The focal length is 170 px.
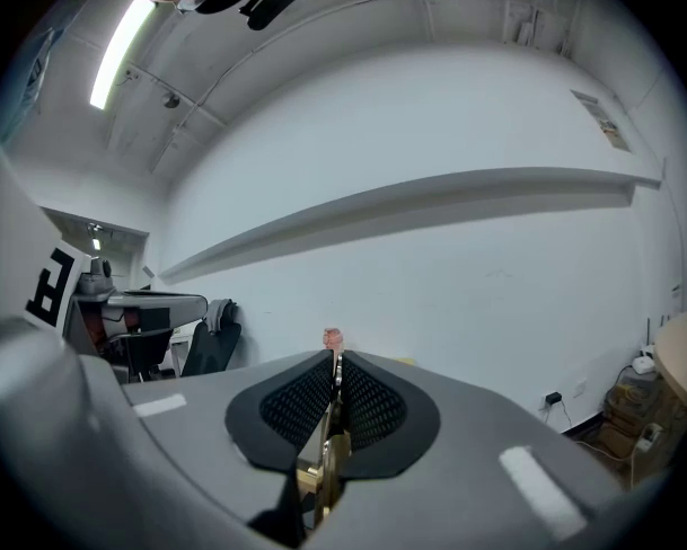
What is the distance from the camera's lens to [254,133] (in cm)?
111.9

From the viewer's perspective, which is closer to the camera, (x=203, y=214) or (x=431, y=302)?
(x=431, y=302)

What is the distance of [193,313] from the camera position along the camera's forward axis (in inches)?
5.42

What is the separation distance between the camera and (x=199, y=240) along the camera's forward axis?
1226 mm

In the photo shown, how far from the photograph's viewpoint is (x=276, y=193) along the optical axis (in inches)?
35.49

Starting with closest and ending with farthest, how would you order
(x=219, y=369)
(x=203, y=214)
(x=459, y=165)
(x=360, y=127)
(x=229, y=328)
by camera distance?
(x=459, y=165) < (x=360, y=127) < (x=219, y=369) < (x=229, y=328) < (x=203, y=214)

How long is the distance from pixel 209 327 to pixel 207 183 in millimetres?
1417

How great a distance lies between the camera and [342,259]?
0.89 m

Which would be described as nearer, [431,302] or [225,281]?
[431,302]

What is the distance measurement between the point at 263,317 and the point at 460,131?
153.7cm

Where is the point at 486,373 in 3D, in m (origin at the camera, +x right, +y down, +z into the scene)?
(0.661, 0.458, 0.584)

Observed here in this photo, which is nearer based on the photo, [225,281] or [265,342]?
[265,342]

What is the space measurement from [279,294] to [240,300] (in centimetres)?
39.9

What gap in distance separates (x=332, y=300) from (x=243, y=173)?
117.2cm

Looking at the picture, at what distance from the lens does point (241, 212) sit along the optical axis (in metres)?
1.01

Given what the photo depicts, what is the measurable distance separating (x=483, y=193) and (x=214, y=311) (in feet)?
5.90

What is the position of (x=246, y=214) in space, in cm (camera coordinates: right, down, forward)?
(-63.1, -39.2, 98.6)

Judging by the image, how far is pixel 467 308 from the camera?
25.68 inches

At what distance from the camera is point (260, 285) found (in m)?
1.09

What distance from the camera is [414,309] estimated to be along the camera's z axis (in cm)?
73.9

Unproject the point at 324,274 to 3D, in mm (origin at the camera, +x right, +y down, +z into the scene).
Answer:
(-104, -3, 921)

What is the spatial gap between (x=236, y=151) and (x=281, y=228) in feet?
3.37

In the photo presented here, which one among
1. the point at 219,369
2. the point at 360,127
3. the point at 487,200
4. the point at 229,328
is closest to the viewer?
the point at 487,200
